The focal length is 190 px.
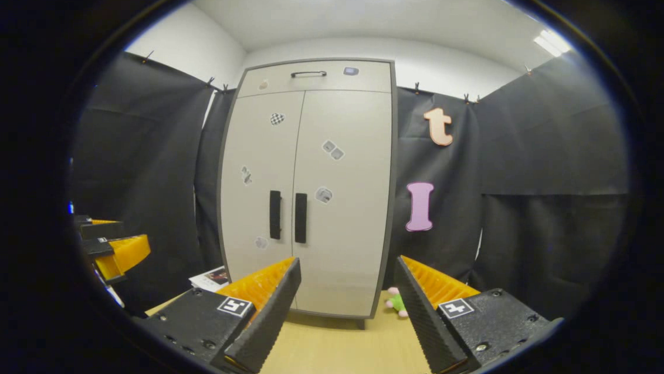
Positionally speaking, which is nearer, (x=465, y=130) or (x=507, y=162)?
(x=507, y=162)

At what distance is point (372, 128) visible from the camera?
1.551 ft

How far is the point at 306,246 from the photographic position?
1.636 ft

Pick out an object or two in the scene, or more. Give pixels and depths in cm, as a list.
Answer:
- shoe cabinet (311, 190): 49.3 cm

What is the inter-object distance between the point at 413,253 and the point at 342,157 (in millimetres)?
884

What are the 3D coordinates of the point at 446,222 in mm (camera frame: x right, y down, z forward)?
(692, 250, 975)

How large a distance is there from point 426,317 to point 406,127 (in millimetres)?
1146

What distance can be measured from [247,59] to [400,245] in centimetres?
217.9

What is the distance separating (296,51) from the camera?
119.0 centimetres

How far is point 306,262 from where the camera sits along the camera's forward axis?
0.501m

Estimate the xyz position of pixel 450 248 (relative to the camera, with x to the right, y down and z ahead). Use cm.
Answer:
(74.8, 44.9, 96.2)

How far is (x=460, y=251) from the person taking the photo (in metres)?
0.944

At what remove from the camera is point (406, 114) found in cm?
102.9

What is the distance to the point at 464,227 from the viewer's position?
94.5 centimetres

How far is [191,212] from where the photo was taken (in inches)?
35.26

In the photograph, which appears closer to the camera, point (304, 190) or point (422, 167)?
point (304, 190)

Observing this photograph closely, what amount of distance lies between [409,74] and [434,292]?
147.7 cm

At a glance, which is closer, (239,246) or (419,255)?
(239,246)
